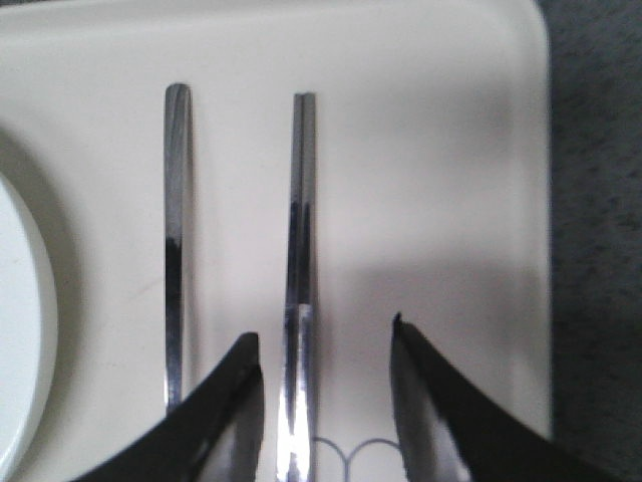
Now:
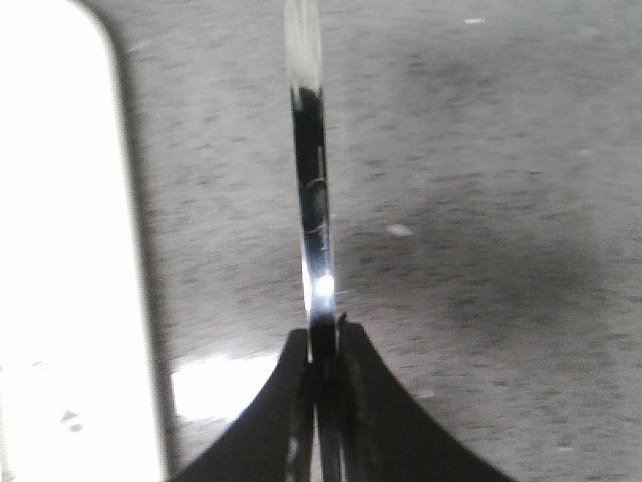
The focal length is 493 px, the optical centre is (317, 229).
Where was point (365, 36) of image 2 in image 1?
out of view
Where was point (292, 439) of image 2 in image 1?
on the gripper
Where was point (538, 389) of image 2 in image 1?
out of view
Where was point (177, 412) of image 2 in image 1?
out of view
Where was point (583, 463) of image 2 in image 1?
out of view
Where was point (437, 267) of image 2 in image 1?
out of view
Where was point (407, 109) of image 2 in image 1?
out of view
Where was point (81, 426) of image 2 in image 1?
out of view
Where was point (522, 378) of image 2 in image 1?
out of view
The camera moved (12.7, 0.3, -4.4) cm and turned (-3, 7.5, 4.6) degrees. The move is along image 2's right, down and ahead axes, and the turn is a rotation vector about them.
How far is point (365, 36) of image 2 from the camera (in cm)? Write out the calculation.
Same point in image 1: out of view, so can't triangulate
Estimated depth ≈ 21.5 cm
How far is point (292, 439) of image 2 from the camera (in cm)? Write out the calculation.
Same point in image 1: it moves with the camera, so can't triangulate
Estimated depth ≈ 7.1 cm
